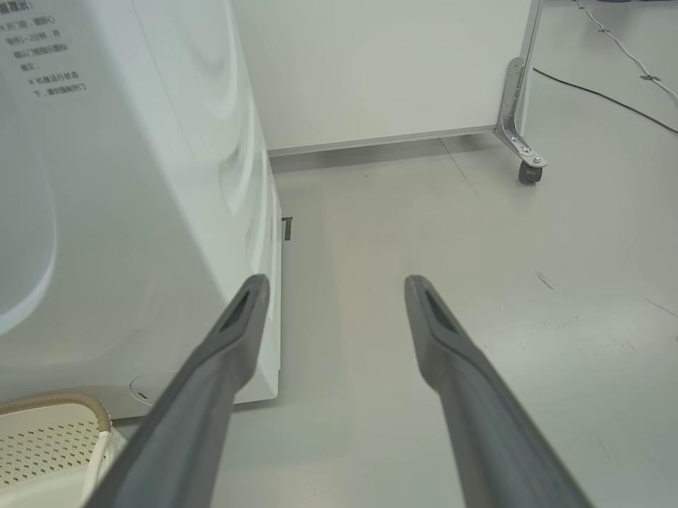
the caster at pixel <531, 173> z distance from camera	75.4 cm.
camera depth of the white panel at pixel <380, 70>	72.0 cm.
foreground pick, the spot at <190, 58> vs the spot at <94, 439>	The spot at <190, 58>.
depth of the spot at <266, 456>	40.0 cm.
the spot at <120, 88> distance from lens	16.9 cm.
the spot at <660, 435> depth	39.3 cm.
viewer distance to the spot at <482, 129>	84.5 cm.
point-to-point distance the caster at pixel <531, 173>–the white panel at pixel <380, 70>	38.7 cm.
